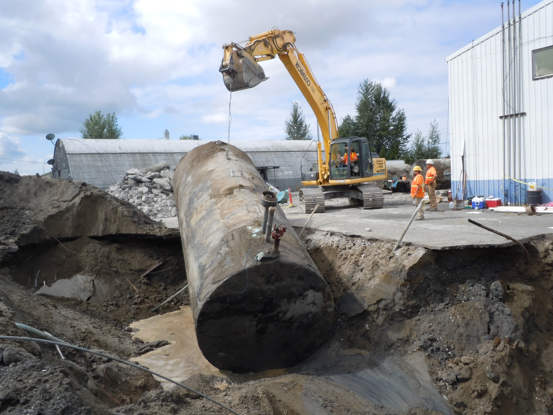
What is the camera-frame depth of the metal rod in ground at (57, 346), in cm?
345.9
